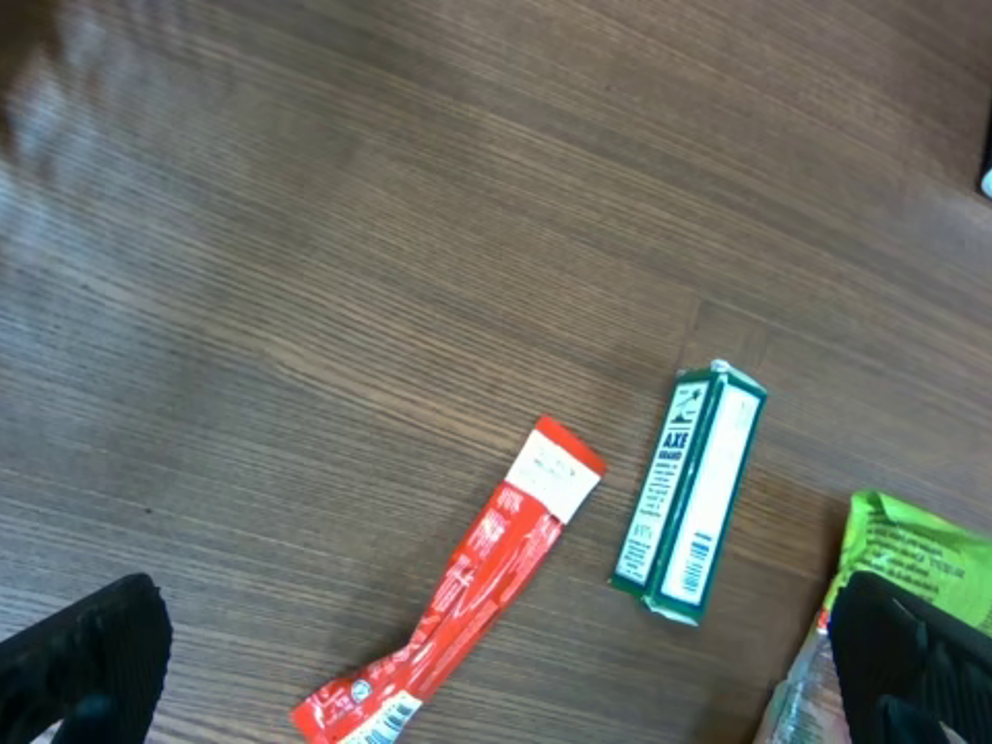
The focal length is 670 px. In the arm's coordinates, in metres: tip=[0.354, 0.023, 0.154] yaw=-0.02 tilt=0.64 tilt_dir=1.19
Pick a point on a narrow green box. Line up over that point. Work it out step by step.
Narrow green box: pixel (664, 569)
Spot straight below the gripper: (385, 519)
Error right in the image ≈ 0.101 m
Error up in the image ≈ -0.017 m
Image right, in the arm's axes = (cos(yaw), sin(yaw)) = (cos(-0.02), sin(-0.02)) = (1.000, -0.020)
Image up, in the arm's axes = (-sin(yaw), cos(yaw)) = (0.020, 1.000)
Move = error right × image right + error up × image up = 0.101 × (1.000, -0.020) + (-0.017) × (0.020, 1.000) = (0.101, -0.019) m
Goal = tip + move = (0.354, 0.023) + (0.101, -0.019) = (0.455, 0.004) m
Distance to move = √(0.101² + (-0.019)²) = 0.103 m
Lined up before moving (within 0.02 m)? 0.103 ≥ 0.02, so no
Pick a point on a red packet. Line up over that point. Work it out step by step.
Red packet: pixel (362, 705)
Spot straight below the gripper: (385, 519)
Error right in the image ≈ -0.007 m
Error up in the image ≈ -0.064 m
Image right, in the arm's axes = (cos(yaw), sin(yaw)) = (cos(-0.02), sin(-0.02)) = (1.000, -0.020)
Image up, in the arm's axes = (-sin(yaw), cos(yaw)) = (0.020, 1.000)
Move = error right × image right + error up × image up = -0.007 × (1.000, -0.020) + (-0.064) × (0.020, 1.000) = (-0.008, -0.064) m
Goal = tip + move = (0.354, 0.023) + (-0.008, -0.064) = (0.346, -0.041) m
Distance to move = √((-0.008)² + (-0.064)²) = 0.064 m
Lined up before moving (within 0.02 m)? 0.064 ≥ 0.02, so no
